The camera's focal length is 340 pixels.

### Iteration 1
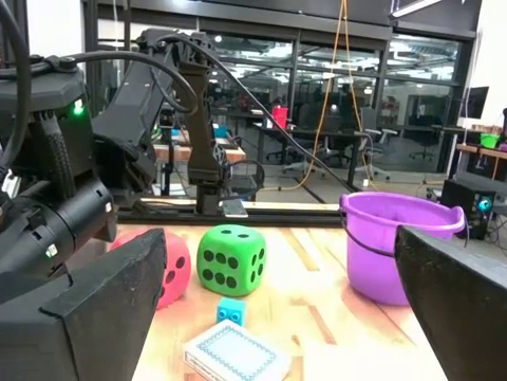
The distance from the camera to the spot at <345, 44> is 456.0 cm.

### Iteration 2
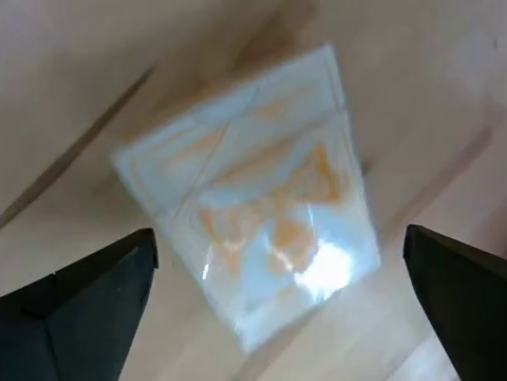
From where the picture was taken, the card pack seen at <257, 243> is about 11.1 cm away.
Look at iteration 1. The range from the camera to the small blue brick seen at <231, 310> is 39.7 cm.
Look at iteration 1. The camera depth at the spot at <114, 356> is 7.6 cm.
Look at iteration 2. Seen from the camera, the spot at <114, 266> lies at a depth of 7.9 cm.
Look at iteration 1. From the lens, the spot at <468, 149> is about 326.9 cm away.
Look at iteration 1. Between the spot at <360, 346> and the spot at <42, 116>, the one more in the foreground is the spot at <42, 116>.
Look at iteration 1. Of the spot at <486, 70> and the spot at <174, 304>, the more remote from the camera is the spot at <486, 70>.
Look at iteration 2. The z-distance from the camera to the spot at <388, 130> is 14.1 cm.
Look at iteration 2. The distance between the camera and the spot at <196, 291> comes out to 13.7 cm.
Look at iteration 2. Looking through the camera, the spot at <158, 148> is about 8.8 cm away.
